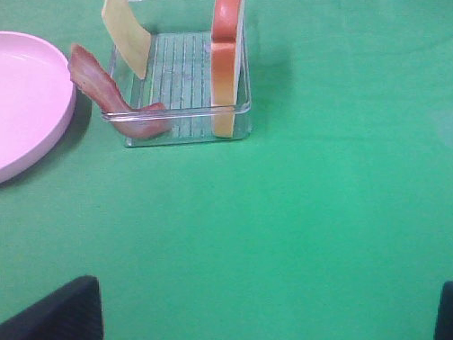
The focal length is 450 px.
Operator: To slide the bread slice at (231, 31) toward the bacon at (91, 79), which way do I push it, right or left, from the camera's view?
Robot: Left.
Operator: Which way in the image would the bread slice at (231, 31) need to slide to cover the bacon at (91, 79), right or left?
Robot: Left.
